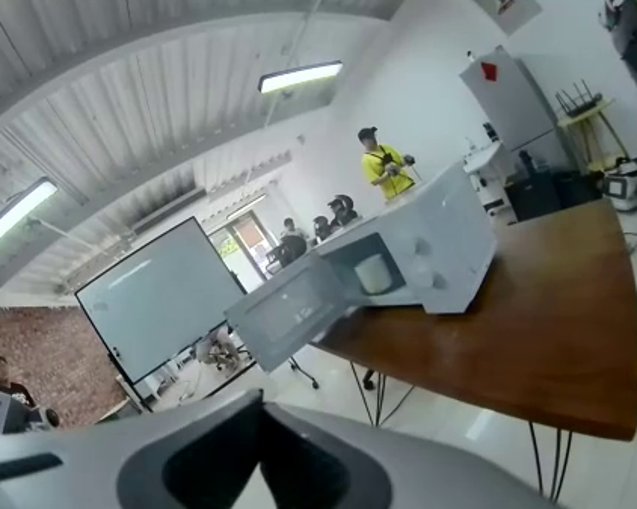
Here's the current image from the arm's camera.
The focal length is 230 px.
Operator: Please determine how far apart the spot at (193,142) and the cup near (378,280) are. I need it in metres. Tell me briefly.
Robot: About 3.0 meters, straight-line.
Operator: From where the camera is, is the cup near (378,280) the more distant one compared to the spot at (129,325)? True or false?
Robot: false
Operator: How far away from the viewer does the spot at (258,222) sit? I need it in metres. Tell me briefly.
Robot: Looks like 4.9 meters.
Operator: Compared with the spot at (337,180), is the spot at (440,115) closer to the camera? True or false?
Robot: true
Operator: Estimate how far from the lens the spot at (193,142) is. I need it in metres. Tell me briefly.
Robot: 2.6 meters, roughly.
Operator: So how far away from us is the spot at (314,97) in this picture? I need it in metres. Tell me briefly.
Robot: Roughly 3.6 meters from the viewpoint.
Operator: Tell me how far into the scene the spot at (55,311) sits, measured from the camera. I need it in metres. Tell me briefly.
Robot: About 2.0 meters from the camera.
